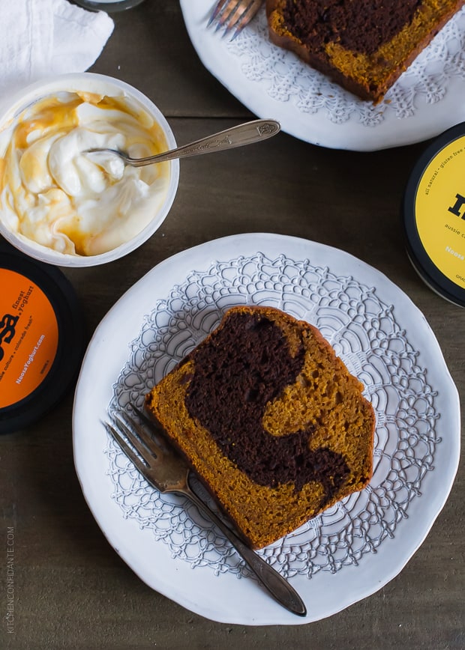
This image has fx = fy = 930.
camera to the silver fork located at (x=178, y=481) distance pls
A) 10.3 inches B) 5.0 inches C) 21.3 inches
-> C)
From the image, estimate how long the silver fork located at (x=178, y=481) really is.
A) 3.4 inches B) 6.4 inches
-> B)
